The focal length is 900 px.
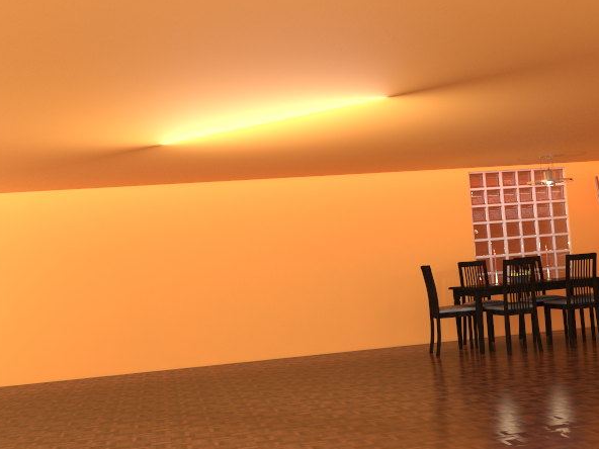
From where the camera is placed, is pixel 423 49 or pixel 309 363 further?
pixel 309 363

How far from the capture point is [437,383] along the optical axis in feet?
20.0

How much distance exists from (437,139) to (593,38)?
2.81m

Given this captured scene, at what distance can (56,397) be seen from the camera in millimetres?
7182

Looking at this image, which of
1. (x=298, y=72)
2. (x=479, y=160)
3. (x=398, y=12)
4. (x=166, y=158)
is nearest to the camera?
(x=398, y=12)

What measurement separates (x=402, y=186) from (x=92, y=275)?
312 cm

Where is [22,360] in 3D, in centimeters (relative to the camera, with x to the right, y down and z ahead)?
(-251, 124, 840)

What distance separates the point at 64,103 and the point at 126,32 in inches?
49.5

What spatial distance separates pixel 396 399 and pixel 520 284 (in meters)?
2.56

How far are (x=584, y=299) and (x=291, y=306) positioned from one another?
282 centimetres

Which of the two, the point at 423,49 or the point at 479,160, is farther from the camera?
the point at 479,160

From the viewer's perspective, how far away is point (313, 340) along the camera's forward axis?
8817 mm

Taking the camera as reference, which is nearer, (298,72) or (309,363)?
(298,72)

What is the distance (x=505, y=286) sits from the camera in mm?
7447

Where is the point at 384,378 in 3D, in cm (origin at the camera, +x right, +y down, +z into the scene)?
(63, 114, 660)

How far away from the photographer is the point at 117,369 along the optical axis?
853 centimetres

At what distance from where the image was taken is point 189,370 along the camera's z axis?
836cm

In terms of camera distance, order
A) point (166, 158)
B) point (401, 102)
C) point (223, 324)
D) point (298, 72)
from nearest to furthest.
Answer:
1. point (298, 72)
2. point (401, 102)
3. point (166, 158)
4. point (223, 324)

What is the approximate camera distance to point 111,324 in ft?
28.0

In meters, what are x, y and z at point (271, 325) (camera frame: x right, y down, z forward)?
(-0.27, 0.98, 8.76)

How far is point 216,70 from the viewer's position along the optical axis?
148 inches

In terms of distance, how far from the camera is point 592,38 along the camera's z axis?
142 inches

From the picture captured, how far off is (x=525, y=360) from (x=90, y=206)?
13.9 ft
